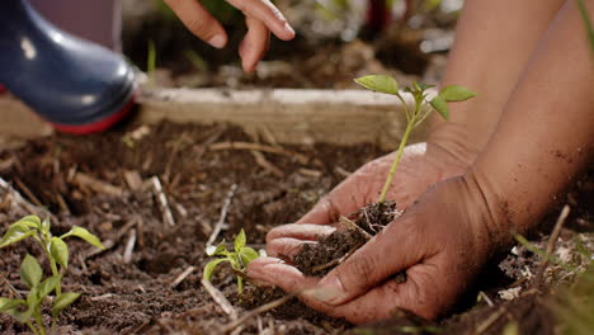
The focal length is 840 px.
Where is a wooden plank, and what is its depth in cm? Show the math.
Position in the image: (287, 114)
Opposite edges: (142, 102), (424, 132)
Span in pixels = sqrt((424 - 142)**2 + (132 - 102)**2) = 284 px
Physical span ~ 30.8 cm
Depth = focal length * physical span / span in pixels = 840 * 30.8 / 284 = 91.1 cm
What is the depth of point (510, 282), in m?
0.66
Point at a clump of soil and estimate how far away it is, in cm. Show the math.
Position in the image: (344, 239)
Opposite edges: (300, 269), (395, 203)
Span in pixels = sqrt((395 - 300)**2 + (269 - 203)**2) = 116 px
Physical span ~ 8.8 cm
Depth = focal length * physical span / span in pixels = 840 * 8.8 / 116 = 63.7 cm
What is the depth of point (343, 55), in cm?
118.3
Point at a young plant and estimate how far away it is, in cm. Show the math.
Position in the image: (415, 112)
Opposite edges: (377, 201), (430, 85)
Span in pixels = sqrt((430 - 377)**2 + (201 - 85)**2) = 128 px
Physical span ~ 9.1 cm
Depth = focal length * physical span / span in pixels = 840 * 9.1 / 128 = 59.7 cm
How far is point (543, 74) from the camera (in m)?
0.61
